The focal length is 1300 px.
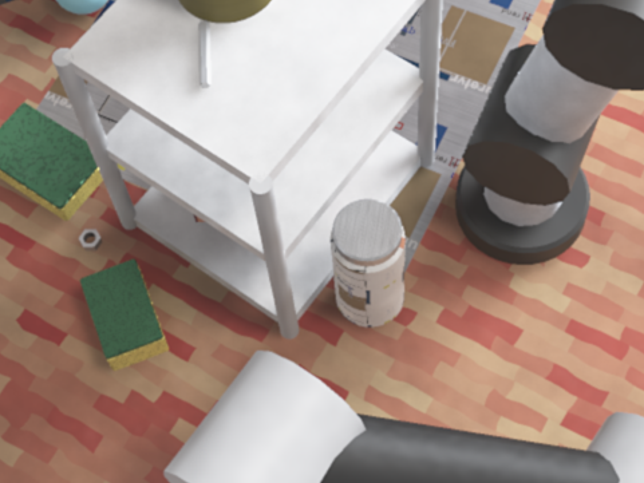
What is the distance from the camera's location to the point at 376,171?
129.2cm

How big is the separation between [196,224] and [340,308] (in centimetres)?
16.9

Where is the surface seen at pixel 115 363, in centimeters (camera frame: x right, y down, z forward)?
(-19.4, 11.5, 121.5)

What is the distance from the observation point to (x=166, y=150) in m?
1.153

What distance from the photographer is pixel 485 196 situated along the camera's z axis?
1251 millimetres

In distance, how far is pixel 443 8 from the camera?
1.393m

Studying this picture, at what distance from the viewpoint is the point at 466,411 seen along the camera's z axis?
3.932 ft

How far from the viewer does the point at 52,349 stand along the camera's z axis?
1.245 metres

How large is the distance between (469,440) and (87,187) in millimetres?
522

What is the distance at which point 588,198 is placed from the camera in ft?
4.099

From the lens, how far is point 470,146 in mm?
1112

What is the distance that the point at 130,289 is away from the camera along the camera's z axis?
122.6cm

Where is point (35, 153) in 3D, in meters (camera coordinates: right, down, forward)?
(-0.291, -0.090, 1.303)

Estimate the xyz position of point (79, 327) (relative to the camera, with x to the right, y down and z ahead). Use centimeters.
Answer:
(-23.5, 8.3, 125.4)
